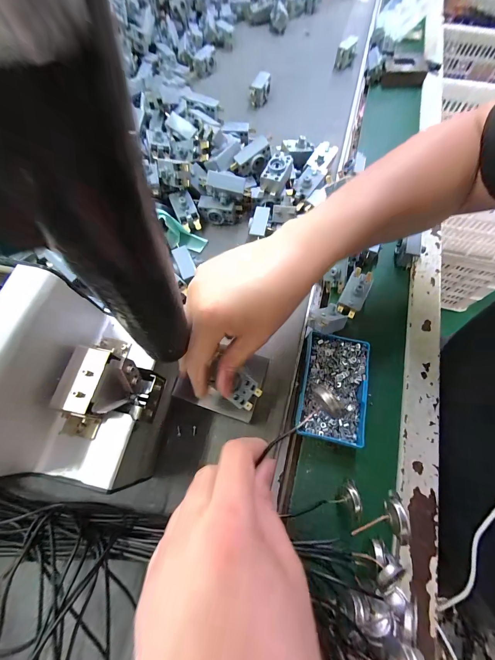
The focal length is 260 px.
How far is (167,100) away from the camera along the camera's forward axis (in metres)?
0.405

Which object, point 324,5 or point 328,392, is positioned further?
point 324,5

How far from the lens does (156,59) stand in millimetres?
472

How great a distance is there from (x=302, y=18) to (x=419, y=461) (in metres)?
0.815

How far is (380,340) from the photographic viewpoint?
1.108ft

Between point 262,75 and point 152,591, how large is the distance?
2.073 feet

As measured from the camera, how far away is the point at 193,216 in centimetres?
35.0

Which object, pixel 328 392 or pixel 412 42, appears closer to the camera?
pixel 328 392

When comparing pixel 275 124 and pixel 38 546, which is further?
pixel 275 124

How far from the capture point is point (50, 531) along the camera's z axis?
0.705 feet

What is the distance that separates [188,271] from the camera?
30.8 cm

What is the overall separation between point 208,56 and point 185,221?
0.359 metres

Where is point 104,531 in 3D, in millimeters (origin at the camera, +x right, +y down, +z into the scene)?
(-115, 162, 213)

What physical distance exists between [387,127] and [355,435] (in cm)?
64.7

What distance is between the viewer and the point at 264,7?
0.526 m

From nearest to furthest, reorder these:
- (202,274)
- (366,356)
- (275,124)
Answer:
(202,274)
(366,356)
(275,124)

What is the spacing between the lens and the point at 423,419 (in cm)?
29.1

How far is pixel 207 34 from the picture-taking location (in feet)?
1.658

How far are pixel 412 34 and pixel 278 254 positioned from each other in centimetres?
79.7

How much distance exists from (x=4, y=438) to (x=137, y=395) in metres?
0.083

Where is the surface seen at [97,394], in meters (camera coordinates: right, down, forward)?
(-0.104, 0.045, 0.184)

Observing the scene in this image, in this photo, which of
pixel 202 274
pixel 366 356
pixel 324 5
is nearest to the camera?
pixel 202 274

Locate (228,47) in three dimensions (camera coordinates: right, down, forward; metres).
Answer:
(-0.036, -0.544, 0.508)
